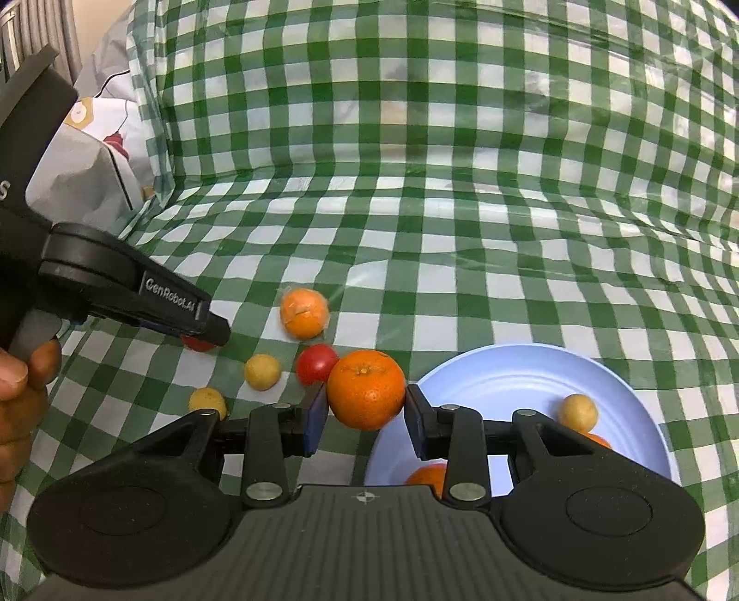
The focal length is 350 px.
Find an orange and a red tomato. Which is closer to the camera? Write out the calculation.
Orange: at (365, 387), depth ≈ 12.9 cm
Red tomato: at (317, 362), depth ≈ 22.9 cm
Comparison: 12.9 < 22.9
Closer: orange
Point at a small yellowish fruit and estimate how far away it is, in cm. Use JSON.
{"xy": [263, 370], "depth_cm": 23.3}
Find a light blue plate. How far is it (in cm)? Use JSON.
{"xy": [496, 380], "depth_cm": 21.8}
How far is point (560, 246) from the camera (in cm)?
31.6
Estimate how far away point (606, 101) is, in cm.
30.7
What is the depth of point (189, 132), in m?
0.416
